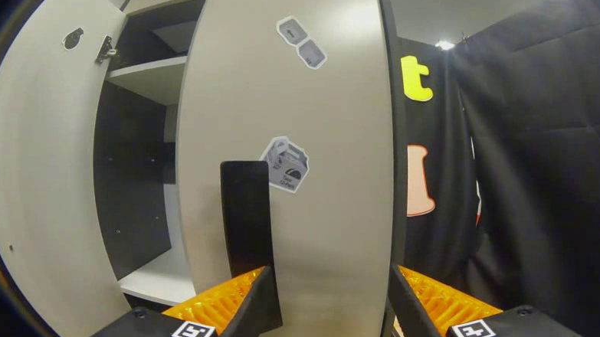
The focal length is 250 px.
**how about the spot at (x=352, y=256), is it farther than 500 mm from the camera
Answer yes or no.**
no

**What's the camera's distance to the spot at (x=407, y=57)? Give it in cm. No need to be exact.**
Roughly 103 cm.

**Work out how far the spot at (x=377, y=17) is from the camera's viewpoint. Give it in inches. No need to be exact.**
Roughly 13 in.

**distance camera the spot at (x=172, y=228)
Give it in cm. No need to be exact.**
64 cm, roughly.

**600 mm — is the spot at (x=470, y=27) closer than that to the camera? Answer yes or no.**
no

